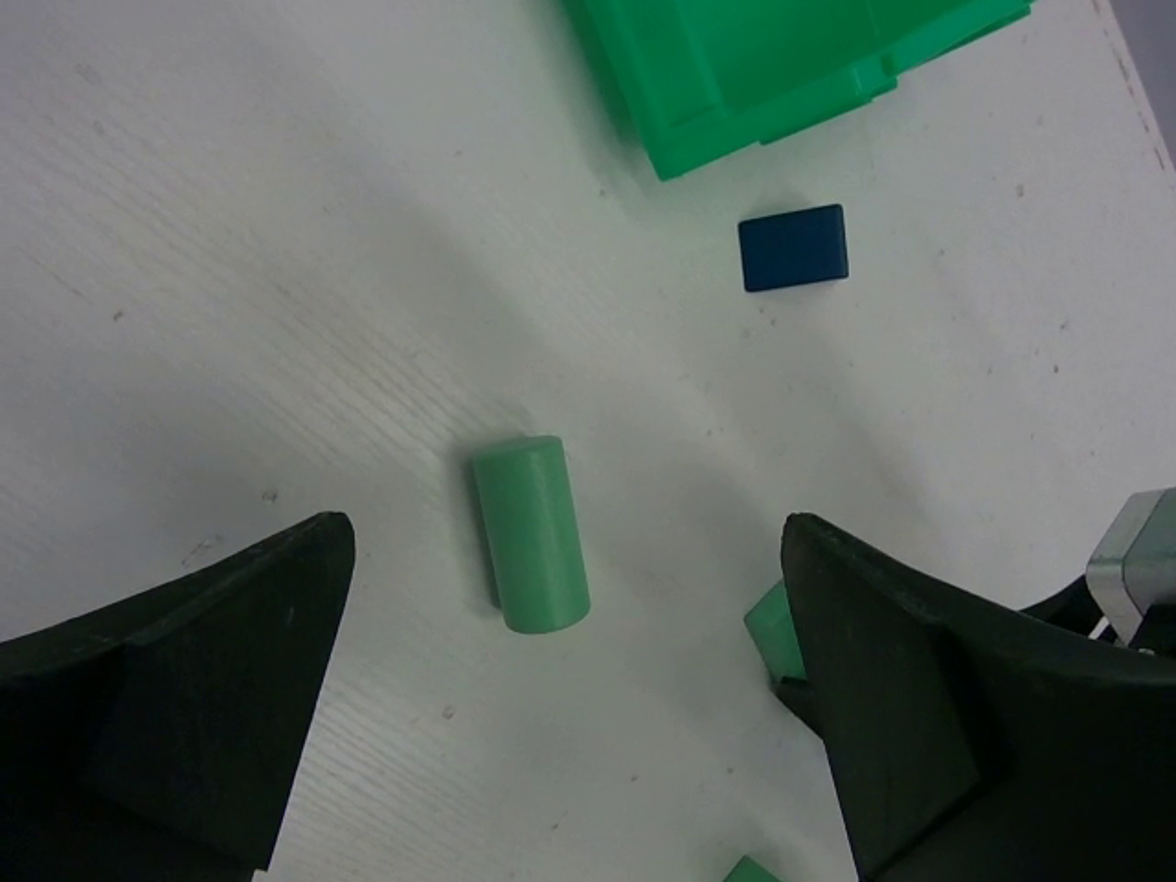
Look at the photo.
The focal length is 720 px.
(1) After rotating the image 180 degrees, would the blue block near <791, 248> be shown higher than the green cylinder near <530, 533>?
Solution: no
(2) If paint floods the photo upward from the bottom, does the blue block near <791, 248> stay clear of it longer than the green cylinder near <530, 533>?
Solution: yes
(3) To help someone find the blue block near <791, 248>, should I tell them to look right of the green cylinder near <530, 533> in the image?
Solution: yes
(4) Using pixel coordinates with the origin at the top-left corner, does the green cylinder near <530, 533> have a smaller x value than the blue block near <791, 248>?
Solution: yes
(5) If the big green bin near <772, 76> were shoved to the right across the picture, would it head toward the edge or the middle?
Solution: the edge
